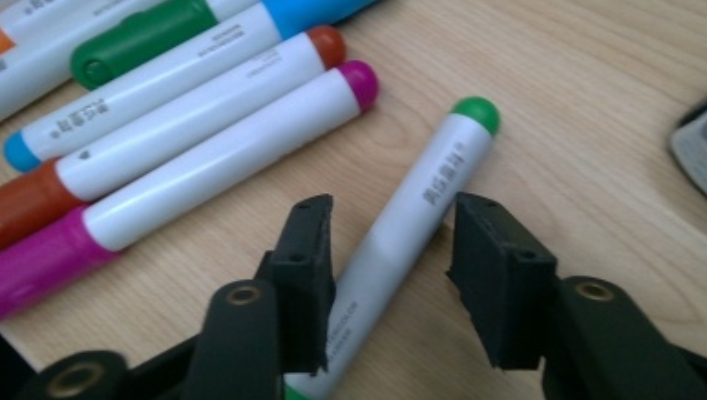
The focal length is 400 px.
distance from camera to the green marker near [419, 205] (metres): 0.10
pixel [380, 366] z distance from camera (metres): 0.11
d(the green marker near [419, 205], pixel [660, 347]) (metres): 0.06
estimated depth of pixel [386, 307] (metres): 0.11
distance from camera to pixel [685, 307] (metres): 0.10
pixel [660, 347] distance from lens (metres): 0.05
pixel [475, 48] camera range (metres): 0.13
lens-to-pixel [459, 399] distance (metres): 0.10
